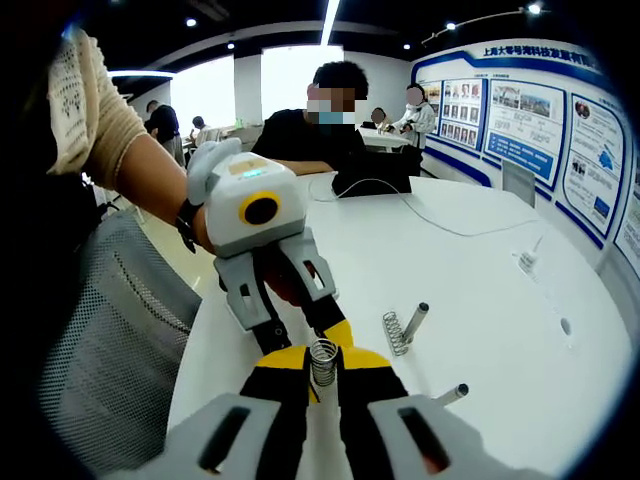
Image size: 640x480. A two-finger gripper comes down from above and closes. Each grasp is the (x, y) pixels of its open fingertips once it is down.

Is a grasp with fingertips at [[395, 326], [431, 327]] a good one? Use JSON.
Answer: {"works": true}

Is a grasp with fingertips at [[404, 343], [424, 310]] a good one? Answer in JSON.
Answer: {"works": true}

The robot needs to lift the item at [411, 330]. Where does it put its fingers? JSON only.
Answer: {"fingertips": [[401, 320], [426, 330]]}

